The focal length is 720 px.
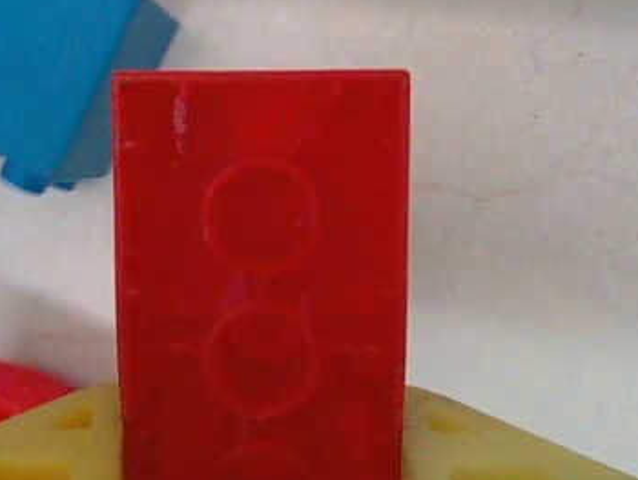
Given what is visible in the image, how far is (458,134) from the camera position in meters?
0.152

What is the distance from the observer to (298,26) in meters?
0.150

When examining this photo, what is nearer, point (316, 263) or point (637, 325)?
point (316, 263)

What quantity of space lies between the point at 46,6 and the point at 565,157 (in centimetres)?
10.7

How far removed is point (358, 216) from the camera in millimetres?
74

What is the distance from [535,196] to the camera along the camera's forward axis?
0.503 feet

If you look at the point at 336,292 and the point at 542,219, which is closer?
the point at 336,292

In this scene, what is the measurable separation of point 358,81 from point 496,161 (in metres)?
0.087

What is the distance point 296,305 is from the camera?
7.4 centimetres

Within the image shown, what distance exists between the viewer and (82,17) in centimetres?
12.0

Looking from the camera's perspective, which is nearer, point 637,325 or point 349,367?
point 349,367

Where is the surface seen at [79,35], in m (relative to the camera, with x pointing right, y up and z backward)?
(-0.042, 0.036, -0.121)

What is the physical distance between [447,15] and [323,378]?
9.9 cm

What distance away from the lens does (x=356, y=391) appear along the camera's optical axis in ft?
0.251

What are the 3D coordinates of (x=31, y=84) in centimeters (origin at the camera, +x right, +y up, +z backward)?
(-5.1, 2.7, -12.2)

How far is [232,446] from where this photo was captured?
0.246ft

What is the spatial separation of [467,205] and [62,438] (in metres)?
0.101

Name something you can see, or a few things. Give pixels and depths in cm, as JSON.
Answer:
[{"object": "long red brick", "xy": [261, 260], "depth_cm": 7.3}]
